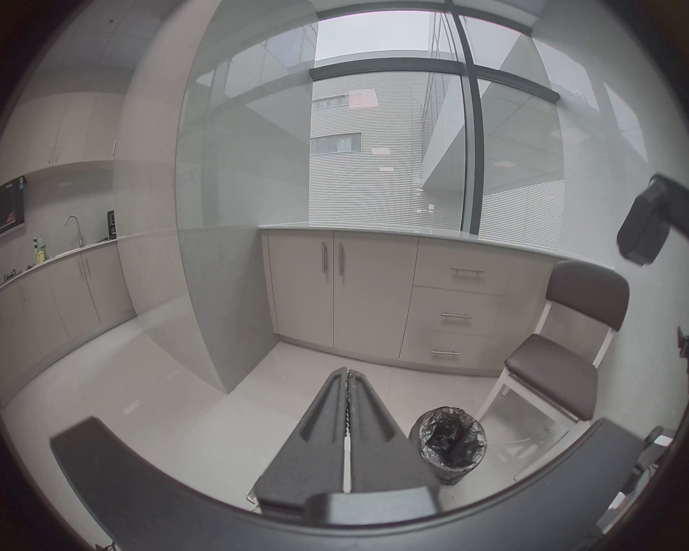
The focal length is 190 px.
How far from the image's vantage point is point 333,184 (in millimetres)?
1308

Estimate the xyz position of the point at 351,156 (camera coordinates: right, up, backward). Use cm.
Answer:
(5.2, 86.9, -121.0)

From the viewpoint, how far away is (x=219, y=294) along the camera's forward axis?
718mm

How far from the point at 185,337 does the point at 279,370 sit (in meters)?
0.547

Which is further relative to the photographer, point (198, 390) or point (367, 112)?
point (367, 112)

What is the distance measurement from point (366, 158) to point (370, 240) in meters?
0.790

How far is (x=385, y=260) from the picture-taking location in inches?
31.55

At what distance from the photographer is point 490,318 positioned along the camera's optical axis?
732mm

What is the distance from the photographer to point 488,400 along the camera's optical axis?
523 mm

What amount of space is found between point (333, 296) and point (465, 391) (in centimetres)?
90.5

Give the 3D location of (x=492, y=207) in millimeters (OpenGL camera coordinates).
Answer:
(951, 440, -950)

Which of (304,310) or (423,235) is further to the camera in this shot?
(304,310)

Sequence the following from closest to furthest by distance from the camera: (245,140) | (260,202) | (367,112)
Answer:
1. (245,140)
2. (260,202)
3. (367,112)

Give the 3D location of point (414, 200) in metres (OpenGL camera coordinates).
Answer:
(0.484, 0.517, -1.178)

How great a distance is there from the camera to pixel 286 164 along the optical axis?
1.037 metres

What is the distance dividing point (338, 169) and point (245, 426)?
1650 millimetres

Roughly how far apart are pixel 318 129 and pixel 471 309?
1.589 m

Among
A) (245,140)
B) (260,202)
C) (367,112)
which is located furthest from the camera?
(367,112)

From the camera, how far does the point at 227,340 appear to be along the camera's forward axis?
0.777 metres

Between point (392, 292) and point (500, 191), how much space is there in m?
0.994

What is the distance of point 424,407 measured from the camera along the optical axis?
75.2cm

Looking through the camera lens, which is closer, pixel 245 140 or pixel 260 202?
pixel 245 140

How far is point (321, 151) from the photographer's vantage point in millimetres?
1259
